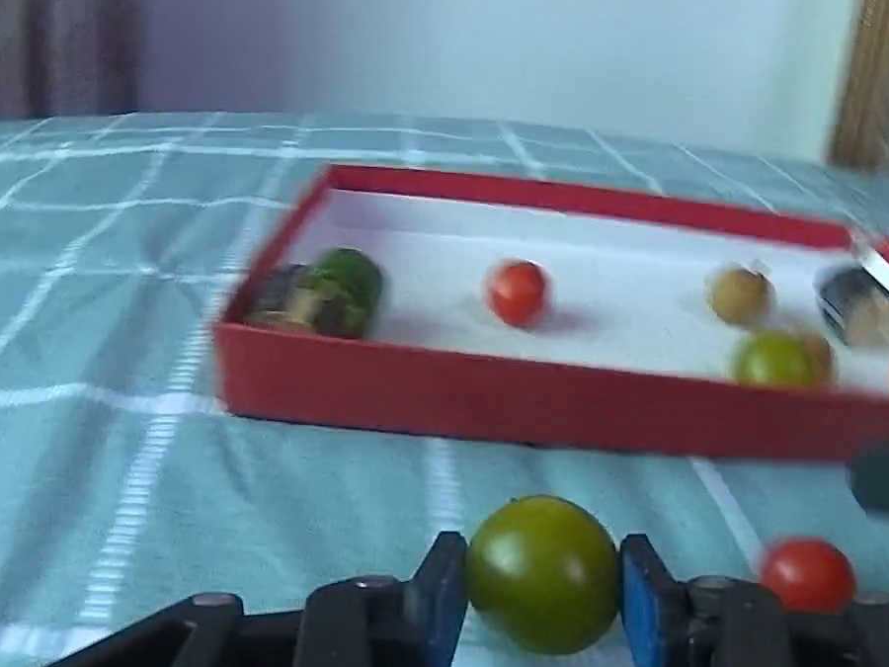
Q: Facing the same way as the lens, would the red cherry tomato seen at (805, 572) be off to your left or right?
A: right
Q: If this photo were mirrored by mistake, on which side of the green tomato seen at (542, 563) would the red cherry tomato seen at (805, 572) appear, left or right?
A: left
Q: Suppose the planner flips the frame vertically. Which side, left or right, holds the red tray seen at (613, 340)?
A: right
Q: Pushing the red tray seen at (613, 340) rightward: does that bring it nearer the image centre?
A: no
